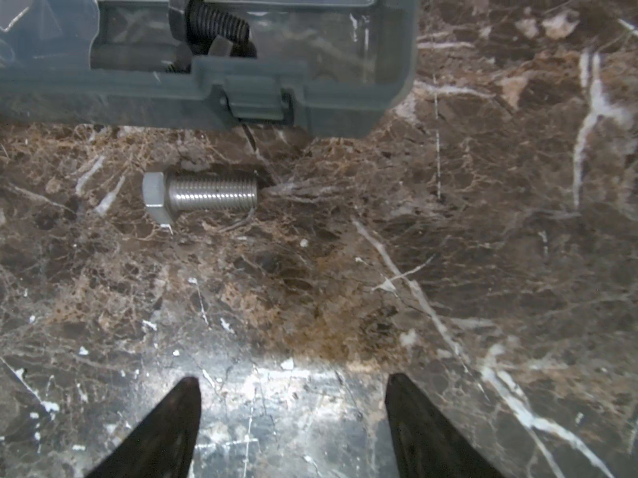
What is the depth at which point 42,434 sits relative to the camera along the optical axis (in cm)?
13.2

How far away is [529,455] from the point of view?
0.142 m

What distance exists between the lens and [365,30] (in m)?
0.137

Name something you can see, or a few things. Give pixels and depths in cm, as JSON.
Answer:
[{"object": "silver bolt", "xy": [202, 196], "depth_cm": 12.0}, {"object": "desk", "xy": [492, 256], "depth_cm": 14.1}]

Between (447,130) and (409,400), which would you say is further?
(447,130)

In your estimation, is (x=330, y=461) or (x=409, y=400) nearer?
(x=409, y=400)

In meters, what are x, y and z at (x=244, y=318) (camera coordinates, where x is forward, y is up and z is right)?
(0.136, -0.038, -0.039)

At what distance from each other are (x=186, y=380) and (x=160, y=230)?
0.263 feet

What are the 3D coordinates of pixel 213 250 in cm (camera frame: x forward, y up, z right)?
(13.6, -0.5, -5.5)

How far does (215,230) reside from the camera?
13.6 centimetres

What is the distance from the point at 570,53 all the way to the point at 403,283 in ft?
0.432

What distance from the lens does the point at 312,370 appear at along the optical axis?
13.8 centimetres

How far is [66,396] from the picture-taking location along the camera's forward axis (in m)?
0.132

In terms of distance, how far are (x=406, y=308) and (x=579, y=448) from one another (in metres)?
0.102

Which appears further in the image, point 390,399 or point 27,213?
point 27,213

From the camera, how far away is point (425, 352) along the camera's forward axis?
140 millimetres

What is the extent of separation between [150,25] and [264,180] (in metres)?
0.098

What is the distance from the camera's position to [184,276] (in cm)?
13.5
